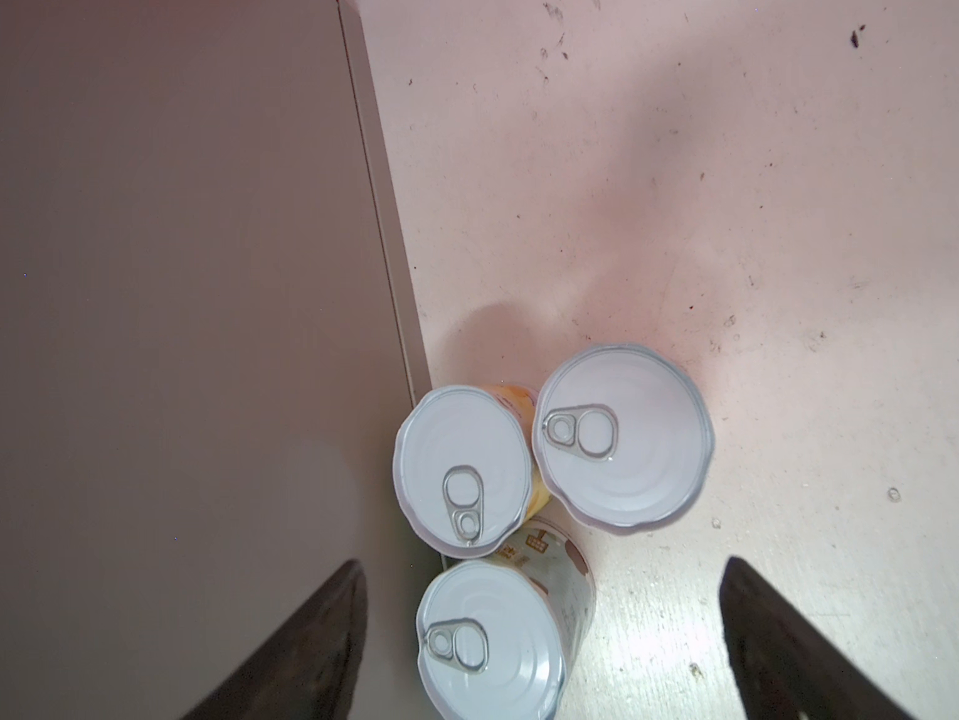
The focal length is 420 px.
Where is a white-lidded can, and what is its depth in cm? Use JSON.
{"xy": [621, 433], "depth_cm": 17.7}
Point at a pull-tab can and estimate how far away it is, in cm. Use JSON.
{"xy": [470, 488], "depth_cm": 19.9}
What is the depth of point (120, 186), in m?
0.151
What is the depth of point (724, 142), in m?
0.227
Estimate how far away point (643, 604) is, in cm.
22.6
